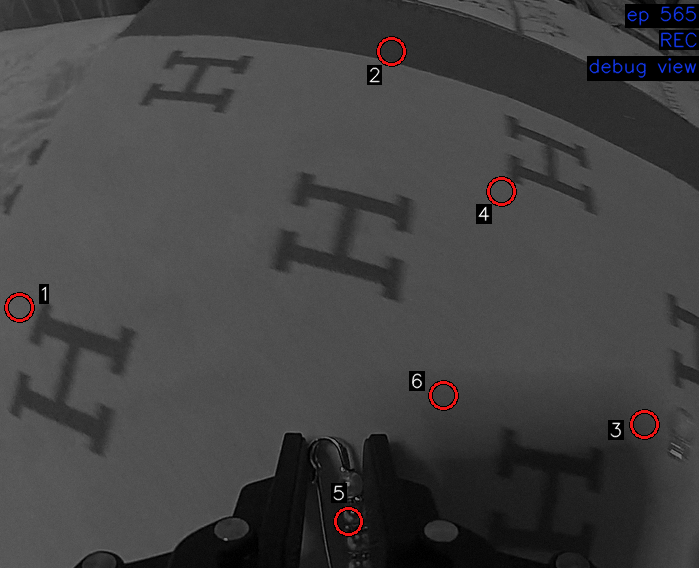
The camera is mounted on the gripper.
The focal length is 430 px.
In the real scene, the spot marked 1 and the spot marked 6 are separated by 16.3 centimetres, point to point.
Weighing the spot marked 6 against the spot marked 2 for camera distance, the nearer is the spot marked 6.
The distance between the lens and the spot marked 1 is 13.4 centimetres.
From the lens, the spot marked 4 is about 17.3 centimetres away.
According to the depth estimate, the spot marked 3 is 13.7 centimetres from the camera.
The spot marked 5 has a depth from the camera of 11.6 centimetres.
